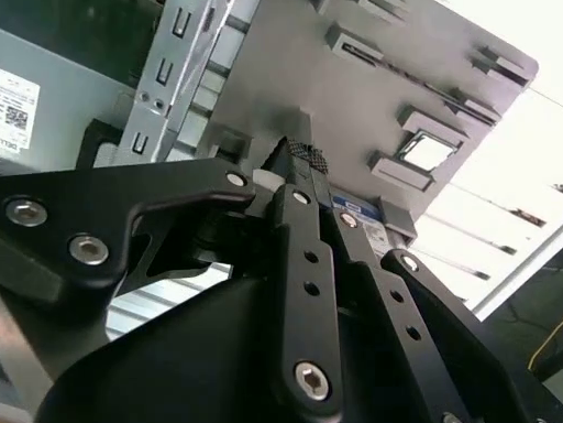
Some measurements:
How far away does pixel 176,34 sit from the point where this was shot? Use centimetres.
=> 17.0 cm, roughly.
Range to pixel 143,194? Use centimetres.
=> About 9.3 cm.
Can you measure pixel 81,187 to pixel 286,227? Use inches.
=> It comes to 1.8 in.
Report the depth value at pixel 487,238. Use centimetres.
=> I'd estimate 44.7 cm.
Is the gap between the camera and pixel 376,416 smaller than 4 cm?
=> no
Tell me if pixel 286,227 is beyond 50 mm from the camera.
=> yes
